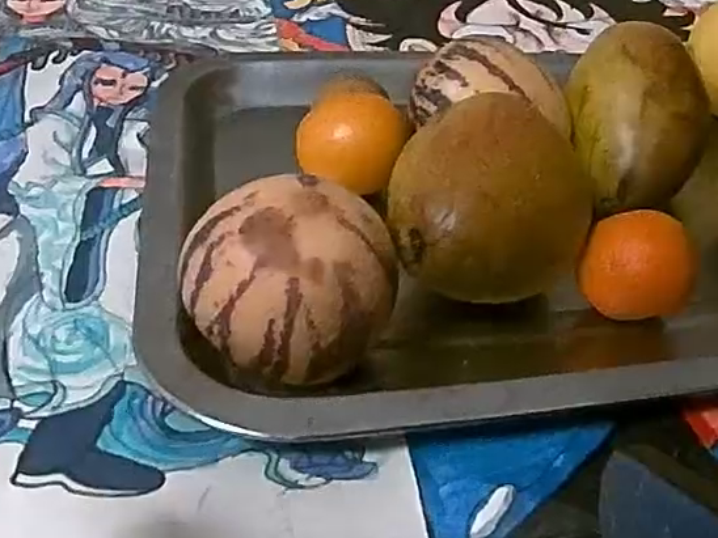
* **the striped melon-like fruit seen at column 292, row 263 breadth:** 5cm
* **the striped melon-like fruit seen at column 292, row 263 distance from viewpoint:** 21cm
